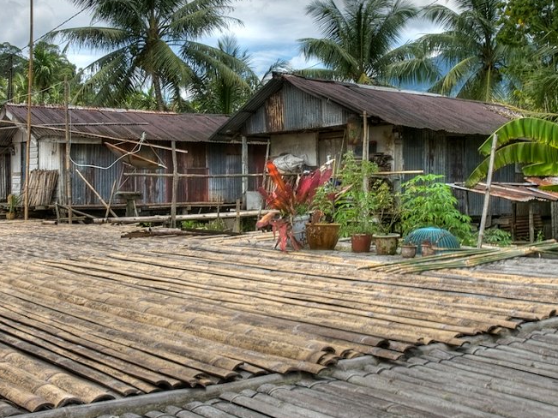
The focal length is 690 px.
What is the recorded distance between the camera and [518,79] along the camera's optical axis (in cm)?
2165

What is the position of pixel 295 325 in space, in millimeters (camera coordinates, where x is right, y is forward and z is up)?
(95, 4158, -691)

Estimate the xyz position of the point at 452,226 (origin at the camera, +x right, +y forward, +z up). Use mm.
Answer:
(2238, 9029, -221)

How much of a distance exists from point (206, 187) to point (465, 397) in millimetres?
17994

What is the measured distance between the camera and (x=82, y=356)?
3594 millimetres

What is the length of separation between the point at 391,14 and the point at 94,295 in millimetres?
21460

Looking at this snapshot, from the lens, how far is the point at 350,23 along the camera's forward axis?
982 inches

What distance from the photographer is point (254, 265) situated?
7.04 meters

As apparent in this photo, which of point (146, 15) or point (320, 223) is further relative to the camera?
point (146, 15)

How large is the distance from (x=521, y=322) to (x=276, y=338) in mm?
1490

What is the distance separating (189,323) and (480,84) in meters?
21.8

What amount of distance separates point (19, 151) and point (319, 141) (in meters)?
9.74

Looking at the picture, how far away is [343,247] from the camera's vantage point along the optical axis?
28.2 ft

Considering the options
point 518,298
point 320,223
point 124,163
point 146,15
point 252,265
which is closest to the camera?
point 518,298

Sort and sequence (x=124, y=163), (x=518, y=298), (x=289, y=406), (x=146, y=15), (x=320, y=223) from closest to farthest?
(x=289, y=406), (x=518, y=298), (x=320, y=223), (x=124, y=163), (x=146, y=15)

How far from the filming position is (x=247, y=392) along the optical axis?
300 cm

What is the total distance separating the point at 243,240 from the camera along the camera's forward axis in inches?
395

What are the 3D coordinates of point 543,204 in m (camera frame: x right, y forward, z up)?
(6.62, 17.46, 0.13)

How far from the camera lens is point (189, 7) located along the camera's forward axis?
2316 centimetres

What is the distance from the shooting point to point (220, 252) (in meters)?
8.41

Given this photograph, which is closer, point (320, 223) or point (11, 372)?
point (11, 372)

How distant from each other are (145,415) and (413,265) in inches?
164

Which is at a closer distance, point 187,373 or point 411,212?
point 187,373
